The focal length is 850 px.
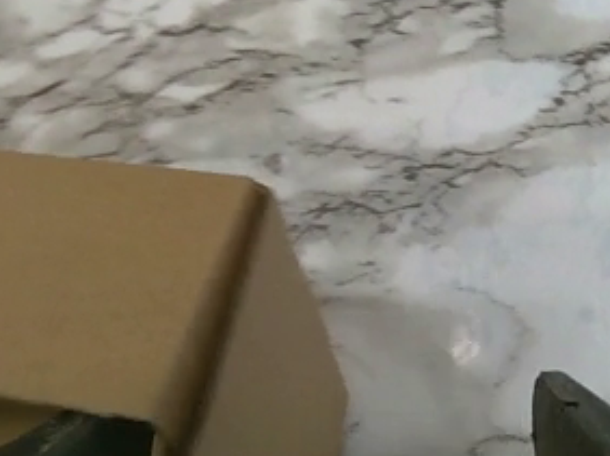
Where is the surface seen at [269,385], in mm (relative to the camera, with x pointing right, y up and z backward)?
(-6, -30, -159)

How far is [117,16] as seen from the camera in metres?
0.284

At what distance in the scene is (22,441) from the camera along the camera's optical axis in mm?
113

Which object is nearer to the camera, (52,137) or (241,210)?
(241,210)

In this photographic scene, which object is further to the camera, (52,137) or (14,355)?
(52,137)

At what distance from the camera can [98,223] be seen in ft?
0.467

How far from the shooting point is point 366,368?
0.229 metres

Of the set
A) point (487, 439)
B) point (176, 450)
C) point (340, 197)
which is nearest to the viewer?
point (176, 450)

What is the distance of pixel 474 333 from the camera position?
221 mm

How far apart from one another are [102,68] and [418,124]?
10.7cm

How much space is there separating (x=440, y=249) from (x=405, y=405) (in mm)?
43

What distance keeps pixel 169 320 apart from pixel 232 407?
22 mm

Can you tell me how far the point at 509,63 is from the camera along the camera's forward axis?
9.31 inches

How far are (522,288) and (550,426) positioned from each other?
9.3cm

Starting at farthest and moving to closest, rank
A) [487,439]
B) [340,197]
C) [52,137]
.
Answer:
[52,137], [340,197], [487,439]

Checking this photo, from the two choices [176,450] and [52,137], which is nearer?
[176,450]

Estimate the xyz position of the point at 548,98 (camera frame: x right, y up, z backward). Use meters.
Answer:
(0.067, 0.035, -0.230)

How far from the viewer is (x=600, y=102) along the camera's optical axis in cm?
22.5

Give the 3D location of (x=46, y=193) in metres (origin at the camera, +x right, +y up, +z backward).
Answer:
(-0.043, 0.006, -0.148)

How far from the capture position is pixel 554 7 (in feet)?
0.773

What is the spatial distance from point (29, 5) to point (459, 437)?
0.662ft

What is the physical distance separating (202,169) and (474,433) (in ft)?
0.368

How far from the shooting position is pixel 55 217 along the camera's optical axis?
0.475ft
